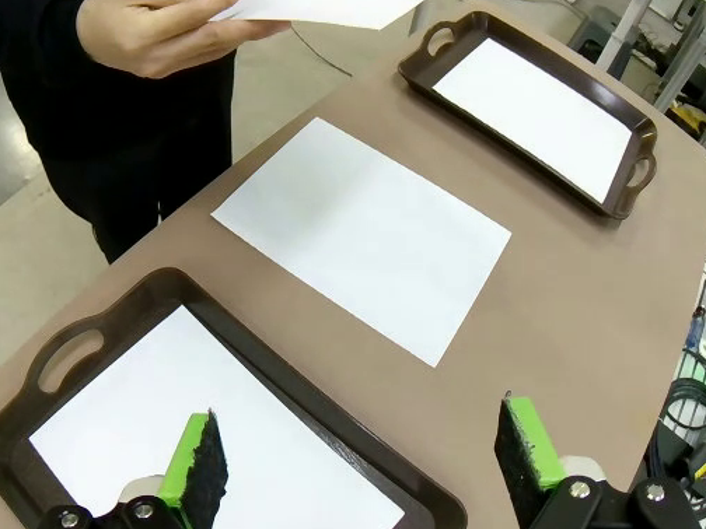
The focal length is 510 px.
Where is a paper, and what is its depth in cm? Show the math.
Pixel: (387, 245)
Edges: (266, 164), (472, 300)
Size in pixels = sqrt((472 - 266)**2 + (300 - 164)**2) = 247 px
Actual size ~ 29.2 cm
Depth = focal length * actual size / size in pixels = 510 * 29.2 / 247 = 60.3 cm
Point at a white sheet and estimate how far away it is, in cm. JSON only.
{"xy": [300, 518], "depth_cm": 41.2}
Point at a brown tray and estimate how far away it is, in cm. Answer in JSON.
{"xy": [422, 67], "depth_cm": 72.5}
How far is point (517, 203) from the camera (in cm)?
62.6
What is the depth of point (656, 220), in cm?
64.9
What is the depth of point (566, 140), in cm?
69.3
